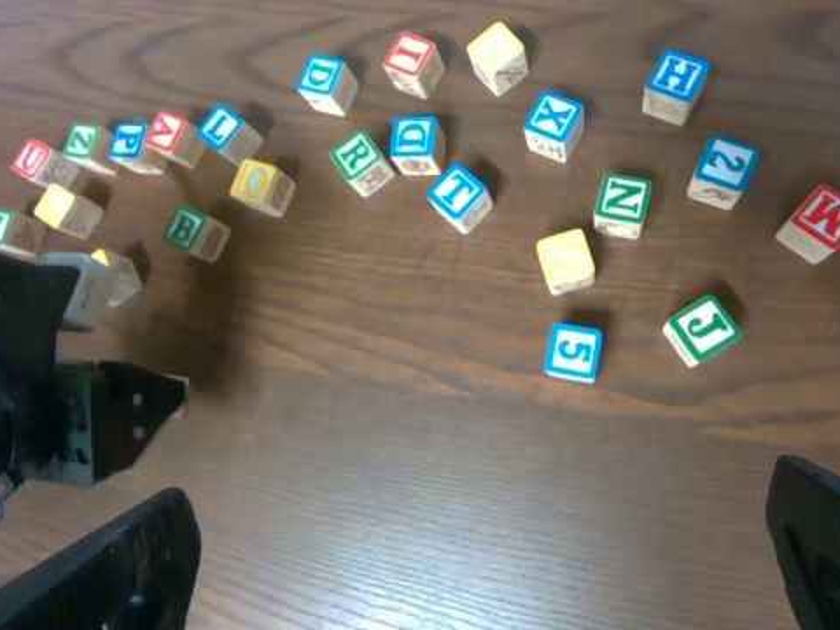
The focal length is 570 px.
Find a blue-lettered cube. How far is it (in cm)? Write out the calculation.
Position in the image: (552, 125)
Opposite edges: (543, 155), (566, 96)
Apparent size = sqrt((566 - 543)**2 + (155 - 96)**2) = 63 px
True size ~ 4.0 cm
Distance from the camera = focal length * true size / apparent size = 570 * 4.0 / 63 = 36.2 cm
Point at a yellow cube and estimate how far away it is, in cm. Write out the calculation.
Position in the image: (564, 247)
Opposite edges: (558, 235), (575, 289)
Apparent size = sqrt((575 - 558)**2 + (289 - 235)**2) = 57 px
True size ~ 3.5 cm
Distance from the camera = focal length * true size / apparent size = 570 * 3.5 / 57 = 35.0 cm
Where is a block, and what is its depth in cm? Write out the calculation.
Position in the image: (459, 195)
Opposite edges: (440, 177), (482, 219)
Apparent size = sqrt((482 - 440)**2 + (219 - 177)**2) = 59 px
True size ~ 4.0 cm
Distance from the camera = focal length * true size / apparent size = 570 * 4.0 / 59 = 38.6 cm
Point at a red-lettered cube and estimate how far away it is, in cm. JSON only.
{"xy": [828, 217], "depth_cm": 32.3}
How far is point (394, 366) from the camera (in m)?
0.393
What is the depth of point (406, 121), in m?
0.393
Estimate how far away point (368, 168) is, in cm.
39.5
